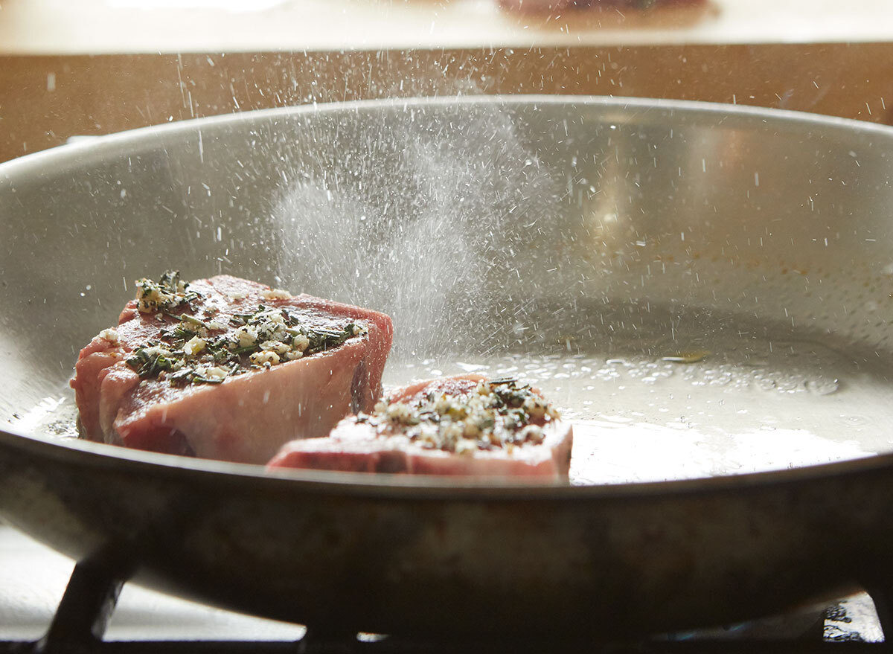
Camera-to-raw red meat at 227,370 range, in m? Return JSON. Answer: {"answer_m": 0.343}
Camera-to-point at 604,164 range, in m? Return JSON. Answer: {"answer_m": 0.483}
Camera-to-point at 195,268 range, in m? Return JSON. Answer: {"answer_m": 0.452}
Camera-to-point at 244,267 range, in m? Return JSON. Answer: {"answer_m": 0.457}
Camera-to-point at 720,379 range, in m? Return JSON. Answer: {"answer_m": 0.417}
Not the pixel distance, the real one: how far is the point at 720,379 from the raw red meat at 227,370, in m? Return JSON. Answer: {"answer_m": 0.159}
